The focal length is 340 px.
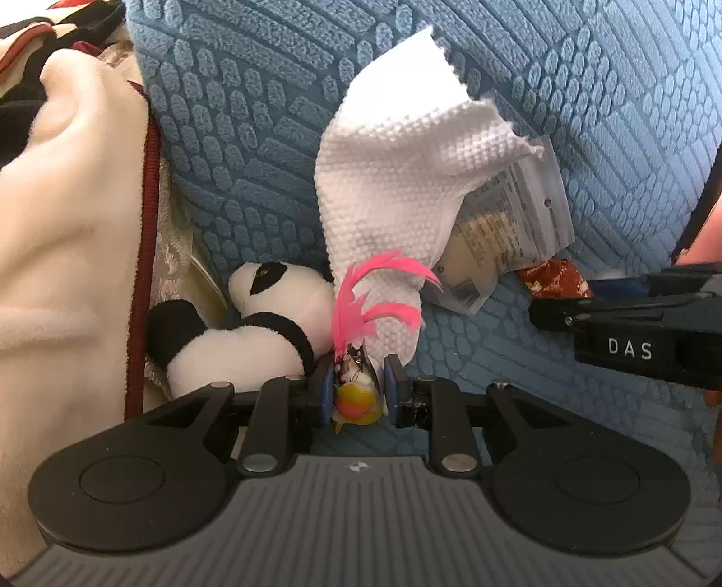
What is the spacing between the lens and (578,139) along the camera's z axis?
0.456 feet

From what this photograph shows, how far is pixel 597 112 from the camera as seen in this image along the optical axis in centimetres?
12.5

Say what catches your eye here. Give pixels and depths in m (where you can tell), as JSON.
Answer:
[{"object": "small feathered toy", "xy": [357, 398], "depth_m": 0.126}, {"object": "plush panda", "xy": [253, 330], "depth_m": 0.122}, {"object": "folded blanket", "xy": [68, 271]}, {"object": "paper towel", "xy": [388, 181], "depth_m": 0.134}]

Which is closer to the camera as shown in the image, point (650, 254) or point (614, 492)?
point (614, 492)

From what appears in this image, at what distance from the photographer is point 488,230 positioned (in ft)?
0.54

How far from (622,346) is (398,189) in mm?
113

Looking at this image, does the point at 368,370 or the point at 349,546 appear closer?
the point at 349,546

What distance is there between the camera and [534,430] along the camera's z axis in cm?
6.8

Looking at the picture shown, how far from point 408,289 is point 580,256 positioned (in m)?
0.12

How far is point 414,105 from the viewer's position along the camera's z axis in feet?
0.36

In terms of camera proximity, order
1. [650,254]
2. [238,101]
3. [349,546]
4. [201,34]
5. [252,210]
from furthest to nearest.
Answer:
[650,254], [252,210], [238,101], [201,34], [349,546]

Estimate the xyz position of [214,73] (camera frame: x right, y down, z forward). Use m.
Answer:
(-0.055, -0.079, 0.099)

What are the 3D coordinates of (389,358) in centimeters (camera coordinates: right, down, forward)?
(1.1, 2.9, 13.3)

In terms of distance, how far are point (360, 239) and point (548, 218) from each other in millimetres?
108

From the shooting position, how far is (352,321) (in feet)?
0.47

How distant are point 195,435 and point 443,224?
0.13 metres

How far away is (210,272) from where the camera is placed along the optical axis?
6.15 inches

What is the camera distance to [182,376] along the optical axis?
0.10 m
